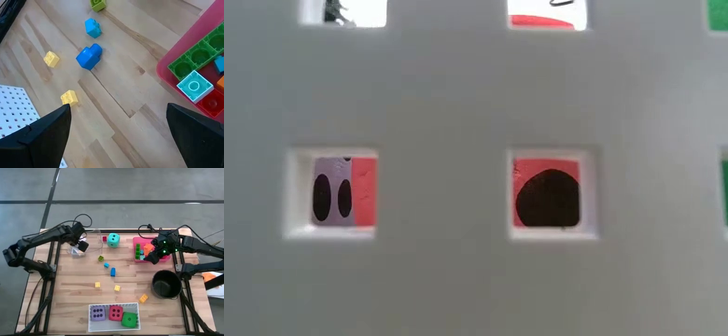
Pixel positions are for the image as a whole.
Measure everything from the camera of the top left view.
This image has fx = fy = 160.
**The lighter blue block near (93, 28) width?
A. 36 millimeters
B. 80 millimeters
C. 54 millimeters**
A

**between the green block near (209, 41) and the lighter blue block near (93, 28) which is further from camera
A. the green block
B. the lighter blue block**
B

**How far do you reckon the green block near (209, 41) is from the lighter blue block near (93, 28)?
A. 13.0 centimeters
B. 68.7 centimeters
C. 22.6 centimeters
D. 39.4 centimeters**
C

